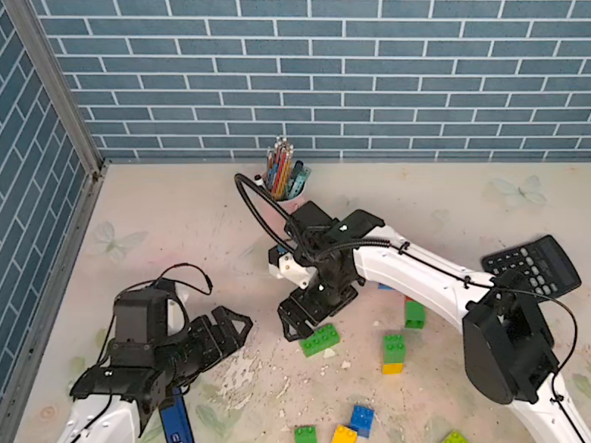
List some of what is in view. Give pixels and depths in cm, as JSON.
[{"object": "small blue lego", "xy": [362, 418], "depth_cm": 83.8}, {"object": "yellow lego", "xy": [343, 441], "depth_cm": 83.7}, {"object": "small green lego", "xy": [305, 435], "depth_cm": 83.8}]
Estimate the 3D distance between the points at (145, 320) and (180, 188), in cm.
57.0
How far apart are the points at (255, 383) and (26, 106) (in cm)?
65.5
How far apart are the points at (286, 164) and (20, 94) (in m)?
0.493
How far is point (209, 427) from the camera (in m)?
0.867
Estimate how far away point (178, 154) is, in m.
1.267
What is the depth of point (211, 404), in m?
0.890
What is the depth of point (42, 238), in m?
1.067
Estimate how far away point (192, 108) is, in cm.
116.6
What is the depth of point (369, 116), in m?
1.177
